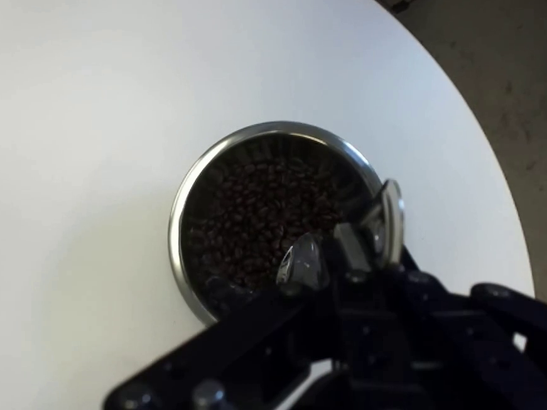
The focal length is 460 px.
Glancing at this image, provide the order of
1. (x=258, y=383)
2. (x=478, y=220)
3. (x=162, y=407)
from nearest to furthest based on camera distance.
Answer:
(x=162, y=407), (x=258, y=383), (x=478, y=220)

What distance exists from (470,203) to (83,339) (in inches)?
16.93

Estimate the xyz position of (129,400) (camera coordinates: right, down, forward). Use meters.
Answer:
(-0.026, 0.035, 0.083)

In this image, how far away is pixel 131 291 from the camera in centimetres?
44.8

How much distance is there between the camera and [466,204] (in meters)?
0.518

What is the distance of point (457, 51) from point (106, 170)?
1230mm

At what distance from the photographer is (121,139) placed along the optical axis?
1.476 ft

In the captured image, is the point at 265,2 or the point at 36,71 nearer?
the point at 36,71

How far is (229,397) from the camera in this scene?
0.309 feet

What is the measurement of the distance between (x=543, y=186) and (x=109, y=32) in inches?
54.56

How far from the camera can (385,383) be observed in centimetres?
8.0

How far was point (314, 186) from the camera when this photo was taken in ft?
1.471

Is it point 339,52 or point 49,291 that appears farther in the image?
point 339,52

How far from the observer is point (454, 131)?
51.6 centimetres

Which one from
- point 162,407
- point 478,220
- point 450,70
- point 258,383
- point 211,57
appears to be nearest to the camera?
point 162,407

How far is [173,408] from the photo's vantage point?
82 millimetres

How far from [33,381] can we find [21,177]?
0.191m

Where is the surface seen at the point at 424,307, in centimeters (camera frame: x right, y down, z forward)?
(3.8, 2.6, 11.5)

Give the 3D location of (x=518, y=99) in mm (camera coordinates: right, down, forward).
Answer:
(743, -321, 1402)

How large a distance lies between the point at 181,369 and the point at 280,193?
0.354 m

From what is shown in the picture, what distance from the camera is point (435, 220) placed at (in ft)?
1.674

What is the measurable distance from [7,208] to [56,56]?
0.151 meters

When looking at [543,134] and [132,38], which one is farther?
[543,134]
